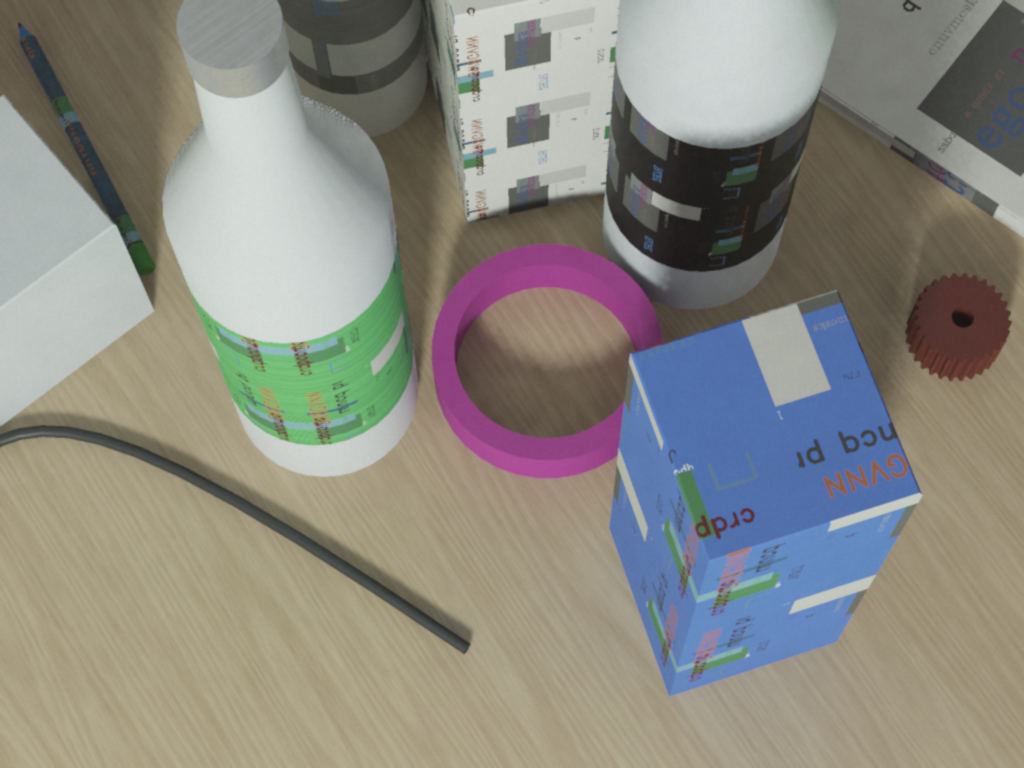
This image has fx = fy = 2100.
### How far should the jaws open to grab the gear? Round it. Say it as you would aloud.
Four centimetres

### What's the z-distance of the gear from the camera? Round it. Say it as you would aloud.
Eighty-six centimetres

